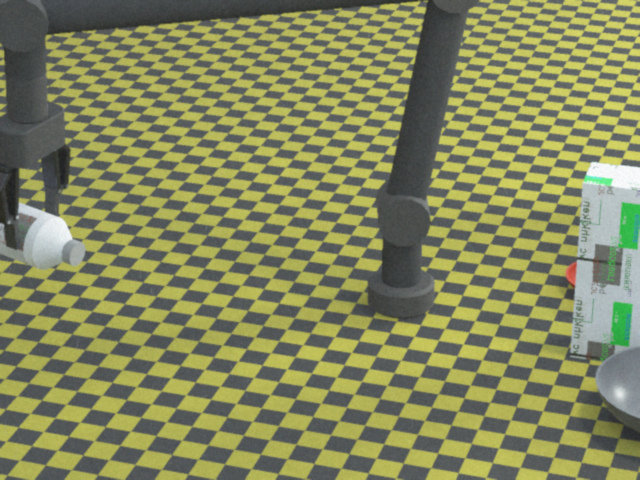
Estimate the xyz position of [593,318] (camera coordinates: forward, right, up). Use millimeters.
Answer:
(2247, 321, -92)

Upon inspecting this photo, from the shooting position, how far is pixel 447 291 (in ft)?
7.963

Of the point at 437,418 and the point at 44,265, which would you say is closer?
the point at 437,418

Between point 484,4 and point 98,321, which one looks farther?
point 484,4

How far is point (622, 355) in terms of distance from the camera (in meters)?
2.195

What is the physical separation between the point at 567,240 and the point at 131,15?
711mm

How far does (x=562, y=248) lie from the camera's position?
2.538 m

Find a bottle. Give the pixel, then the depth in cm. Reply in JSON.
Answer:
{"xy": [43, 240], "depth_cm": 230.9}

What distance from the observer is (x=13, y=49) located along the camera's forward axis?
7.157 feet

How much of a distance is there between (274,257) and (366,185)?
0.850 ft

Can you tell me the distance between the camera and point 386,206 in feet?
7.541

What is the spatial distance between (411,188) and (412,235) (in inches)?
2.31

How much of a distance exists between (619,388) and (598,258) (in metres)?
0.152

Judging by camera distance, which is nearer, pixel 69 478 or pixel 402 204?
pixel 69 478

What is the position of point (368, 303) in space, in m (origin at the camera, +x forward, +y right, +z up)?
(2.385, 0.060, -0.079)

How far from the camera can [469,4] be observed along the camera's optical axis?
2.187 metres

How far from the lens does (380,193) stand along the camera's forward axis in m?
2.346

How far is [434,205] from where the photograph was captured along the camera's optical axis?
104.55 inches
